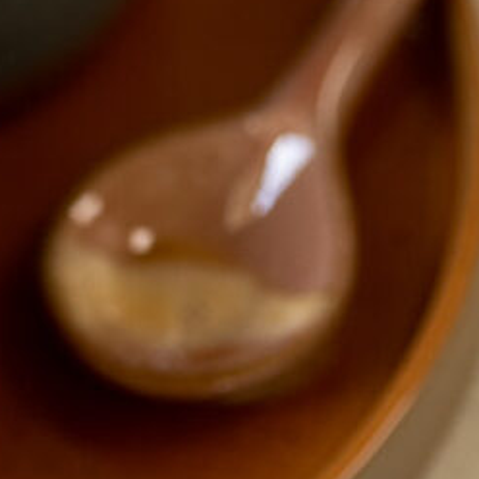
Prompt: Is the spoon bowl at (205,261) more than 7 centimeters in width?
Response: Nope.

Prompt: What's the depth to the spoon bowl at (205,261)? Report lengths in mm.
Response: 388 millimeters.

